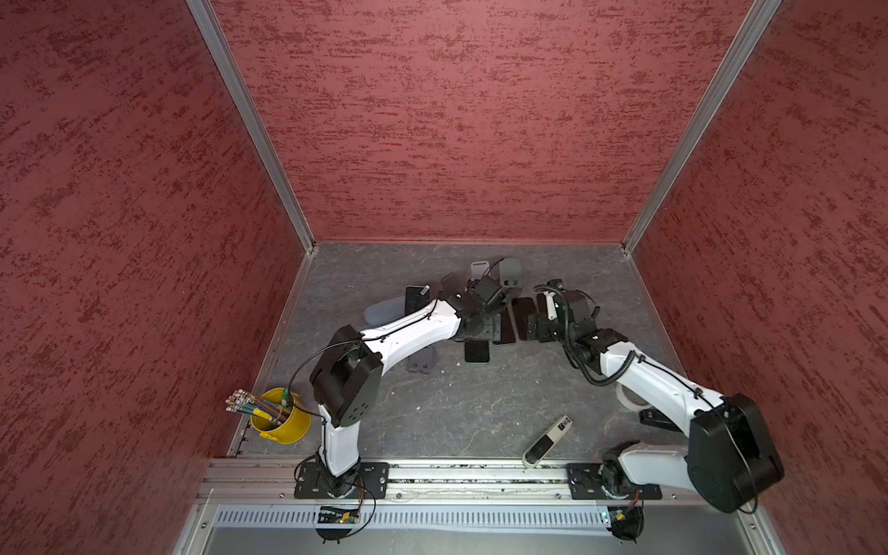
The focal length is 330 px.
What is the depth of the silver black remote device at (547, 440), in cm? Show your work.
Edges: (525, 466), (569, 415)
True size ≈ 15.8 cm
Size in pixels = √((569 - 525)² + (466 - 415)²) = 67 px
Depth = focal length × true size / size in pixels = 330 × 15.8 / 67 = 77.8 cm
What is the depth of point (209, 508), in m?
0.73
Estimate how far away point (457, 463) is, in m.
0.79
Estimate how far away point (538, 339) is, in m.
0.80
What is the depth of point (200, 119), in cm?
73.7
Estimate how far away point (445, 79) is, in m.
0.82
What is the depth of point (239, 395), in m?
0.70
